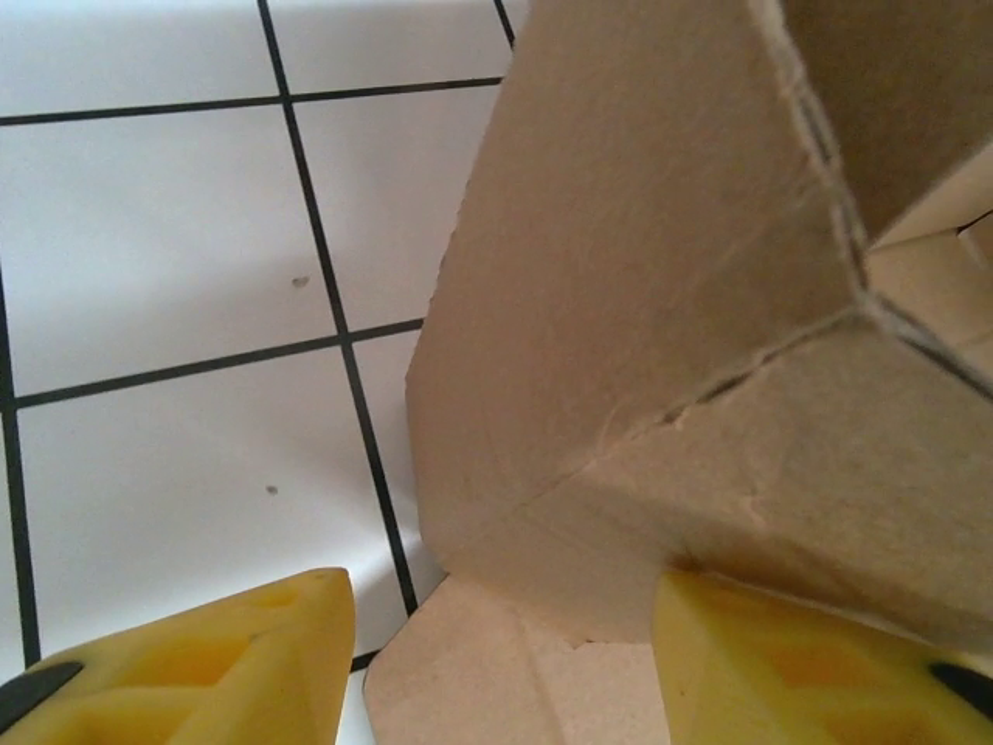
1. Do you disagree or agree: the gripper isn't to the left of the white tile @ (157, 239) in the wrist camera image.
agree
2. If the camera had to face the white tile @ (157, 239) squarely, which way would it rotate, right or left?
left
